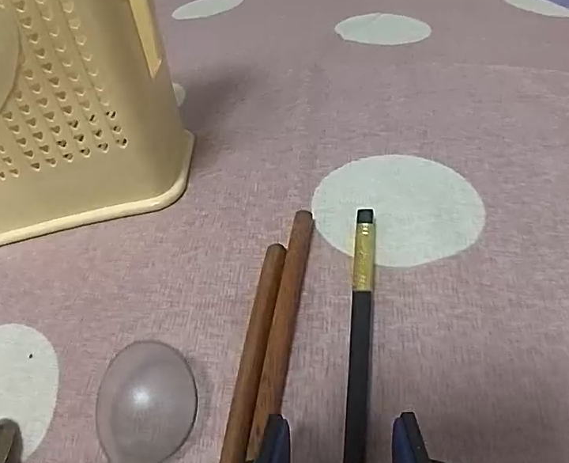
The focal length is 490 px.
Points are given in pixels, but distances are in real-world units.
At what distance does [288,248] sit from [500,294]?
8.1cm

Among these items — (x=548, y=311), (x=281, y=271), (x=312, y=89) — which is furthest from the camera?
(x=312, y=89)

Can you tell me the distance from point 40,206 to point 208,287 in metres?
0.104

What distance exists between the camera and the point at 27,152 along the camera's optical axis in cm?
19.7

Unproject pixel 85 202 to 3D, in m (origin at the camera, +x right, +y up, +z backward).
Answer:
(-0.095, 0.016, -0.221)

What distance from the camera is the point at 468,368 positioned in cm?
14.2

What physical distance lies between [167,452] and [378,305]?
0.086 meters

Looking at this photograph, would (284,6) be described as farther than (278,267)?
Yes

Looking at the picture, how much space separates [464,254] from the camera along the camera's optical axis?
0.577 ft

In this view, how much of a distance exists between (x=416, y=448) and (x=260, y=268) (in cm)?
10.7

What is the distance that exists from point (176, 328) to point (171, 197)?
7.2 cm

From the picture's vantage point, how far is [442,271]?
0.562 ft

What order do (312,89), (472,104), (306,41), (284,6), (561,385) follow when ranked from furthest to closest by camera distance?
1. (284,6)
2. (306,41)
3. (312,89)
4. (472,104)
5. (561,385)

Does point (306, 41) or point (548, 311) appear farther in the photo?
point (306, 41)

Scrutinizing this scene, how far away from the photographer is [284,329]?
16.0 centimetres

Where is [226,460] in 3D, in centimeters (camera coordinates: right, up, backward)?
(-1.8, -6.5, -12.9)

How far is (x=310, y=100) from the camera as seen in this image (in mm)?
273

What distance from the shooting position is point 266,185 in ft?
0.730

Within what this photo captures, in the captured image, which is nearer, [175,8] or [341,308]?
[341,308]

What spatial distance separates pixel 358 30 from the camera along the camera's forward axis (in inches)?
13.62

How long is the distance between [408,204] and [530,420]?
0.103 metres

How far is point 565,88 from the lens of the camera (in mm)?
259

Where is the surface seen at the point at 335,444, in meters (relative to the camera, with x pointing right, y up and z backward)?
(0.014, -0.062, -0.132)
